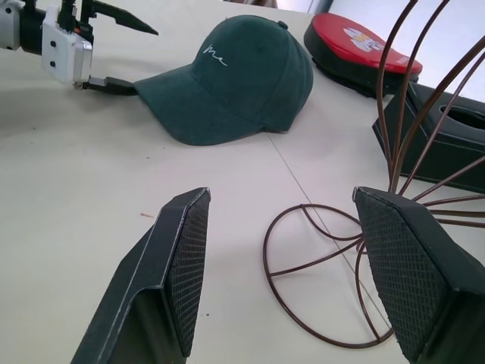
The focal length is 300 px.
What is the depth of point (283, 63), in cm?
39.1
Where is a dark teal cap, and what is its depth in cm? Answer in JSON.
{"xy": [246, 85], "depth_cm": 38.3}
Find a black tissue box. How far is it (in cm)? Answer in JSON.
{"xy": [455, 142], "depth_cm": 38.4}
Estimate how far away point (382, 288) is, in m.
0.083
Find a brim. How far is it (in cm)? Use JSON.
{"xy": [191, 114], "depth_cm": 37.3}
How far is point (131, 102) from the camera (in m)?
0.400
